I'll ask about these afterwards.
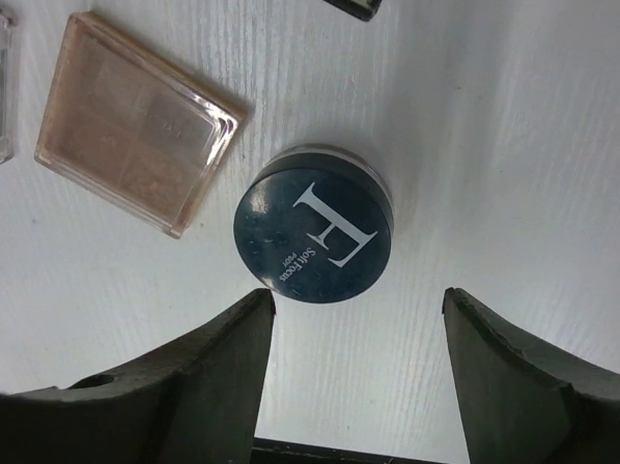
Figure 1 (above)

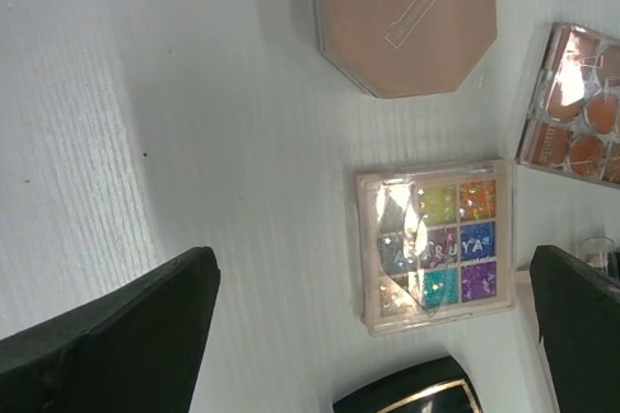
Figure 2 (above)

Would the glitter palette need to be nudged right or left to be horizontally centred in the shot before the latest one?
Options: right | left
right
